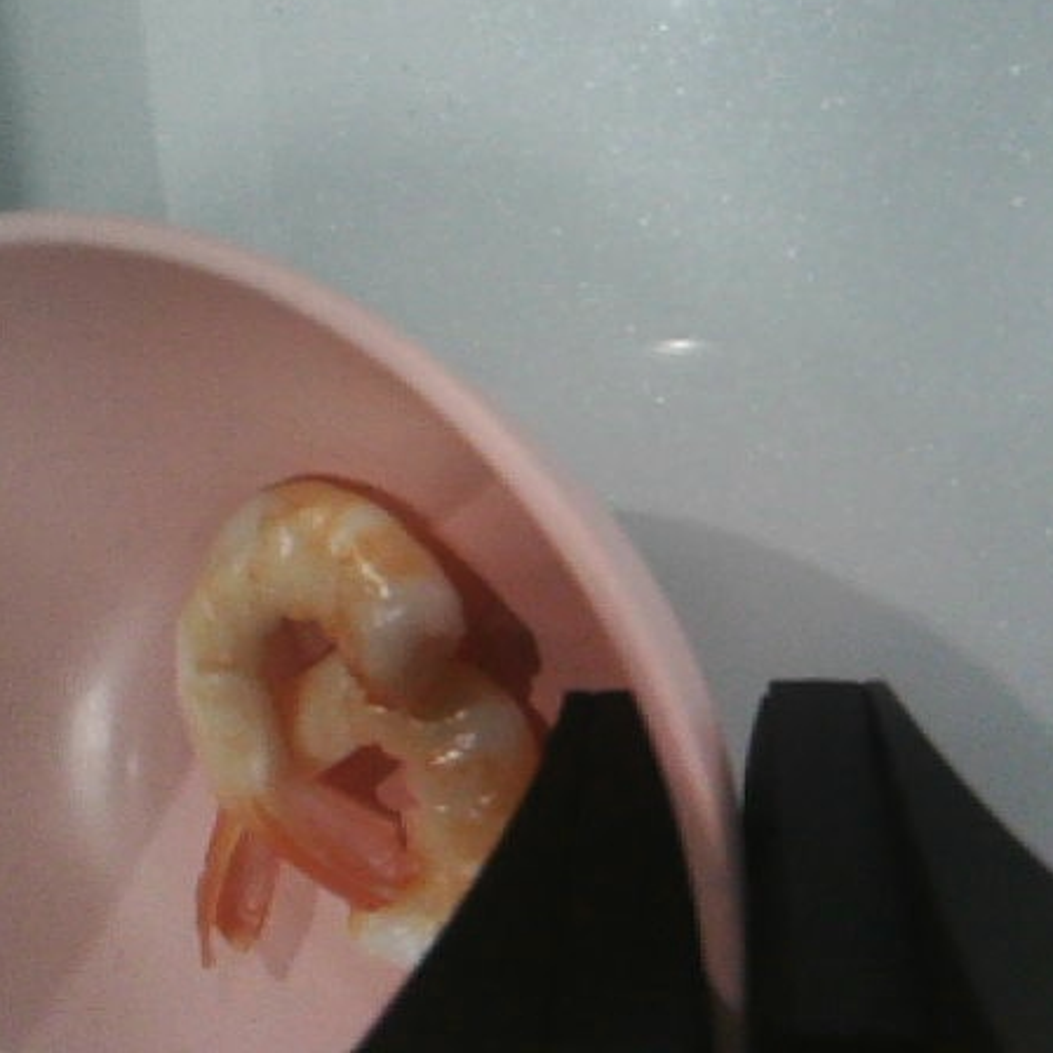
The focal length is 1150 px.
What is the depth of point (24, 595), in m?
0.15
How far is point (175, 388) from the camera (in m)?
0.14
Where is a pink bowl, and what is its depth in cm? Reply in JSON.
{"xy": [151, 372], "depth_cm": 13.4}
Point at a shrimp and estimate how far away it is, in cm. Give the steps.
Pixel: (370, 765)
Edges: (354, 491), (359, 940)
Apparent size = √((359 - 354)² + (940 - 491)²) = 449 px
Physical size ≈ 5.9 cm
Depth = focal length · physical size / apparent size = 1150 · 5.9 / 449 = 15.1 cm
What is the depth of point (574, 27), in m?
0.17
